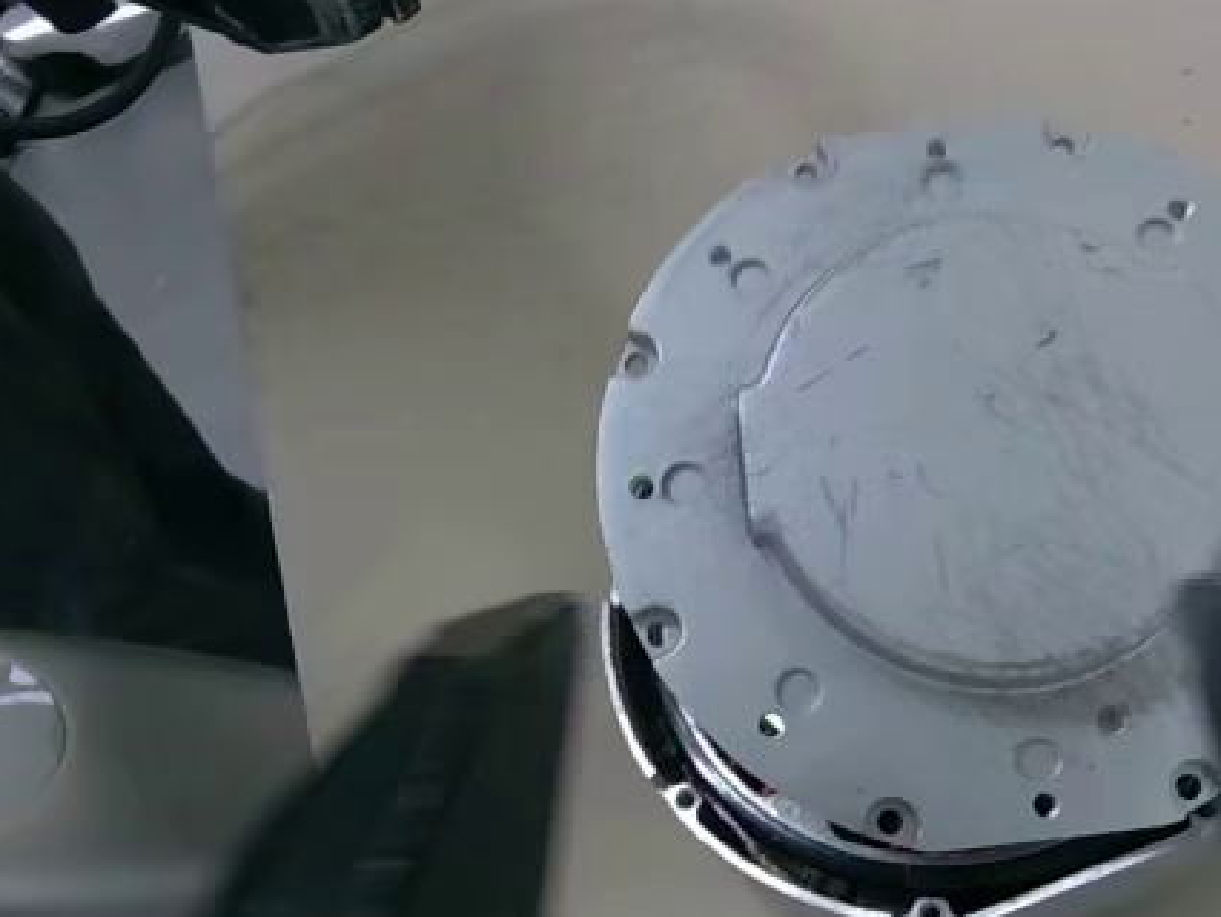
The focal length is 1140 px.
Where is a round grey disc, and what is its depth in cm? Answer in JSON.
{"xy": [958, 391], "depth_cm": 11.6}
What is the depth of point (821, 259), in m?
0.130
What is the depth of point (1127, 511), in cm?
11.5
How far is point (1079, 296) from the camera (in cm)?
12.0
